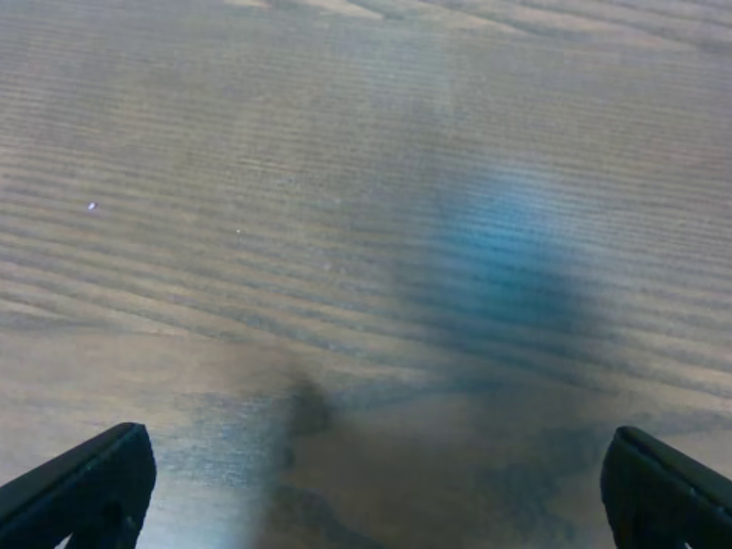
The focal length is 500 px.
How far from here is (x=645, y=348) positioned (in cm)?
17.8

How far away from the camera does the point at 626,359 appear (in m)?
0.176

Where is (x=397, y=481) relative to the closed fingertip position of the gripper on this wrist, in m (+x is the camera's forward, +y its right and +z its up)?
(0.065, 0.010, -0.033)

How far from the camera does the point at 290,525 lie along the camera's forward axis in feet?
0.508

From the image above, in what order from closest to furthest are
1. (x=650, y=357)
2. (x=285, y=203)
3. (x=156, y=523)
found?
(x=156, y=523) → (x=650, y=357) → (x=285, y=203)

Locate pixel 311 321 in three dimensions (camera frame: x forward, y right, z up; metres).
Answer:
(0.184, -0.020, -0.017)

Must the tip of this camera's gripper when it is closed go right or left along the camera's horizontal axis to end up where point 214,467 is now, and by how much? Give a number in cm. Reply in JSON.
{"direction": "left", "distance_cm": 5.0}

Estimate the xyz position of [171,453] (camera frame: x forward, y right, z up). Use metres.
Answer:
(0.164, -0.064, -0.059)

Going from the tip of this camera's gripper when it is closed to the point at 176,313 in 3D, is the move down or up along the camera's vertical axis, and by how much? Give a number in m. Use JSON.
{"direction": "up", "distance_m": 0.019}

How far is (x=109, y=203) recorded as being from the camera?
0.207 m

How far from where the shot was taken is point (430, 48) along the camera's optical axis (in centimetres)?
24.4

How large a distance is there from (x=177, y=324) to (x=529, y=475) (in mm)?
134

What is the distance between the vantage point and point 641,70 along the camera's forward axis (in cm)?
23.7

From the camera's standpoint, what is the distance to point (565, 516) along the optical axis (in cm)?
15.5

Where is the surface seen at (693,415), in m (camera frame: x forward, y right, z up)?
(0.167, 0.113, -0.049)

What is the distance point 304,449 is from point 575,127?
17.9 centimetres

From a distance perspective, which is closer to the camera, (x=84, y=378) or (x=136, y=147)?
(x=84, y=378)

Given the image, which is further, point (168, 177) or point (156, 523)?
point (168, 177)

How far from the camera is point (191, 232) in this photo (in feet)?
0.658

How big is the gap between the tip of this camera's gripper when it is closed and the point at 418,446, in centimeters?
7.5

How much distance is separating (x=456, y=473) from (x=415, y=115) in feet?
0.500

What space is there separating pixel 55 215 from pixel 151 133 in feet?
0.176

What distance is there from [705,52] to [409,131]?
158 mm

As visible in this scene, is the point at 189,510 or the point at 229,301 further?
the point at 229,301

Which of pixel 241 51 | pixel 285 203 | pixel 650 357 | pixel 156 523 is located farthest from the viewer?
pixel 241 51

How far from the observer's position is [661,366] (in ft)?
0.573

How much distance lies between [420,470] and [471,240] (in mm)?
89
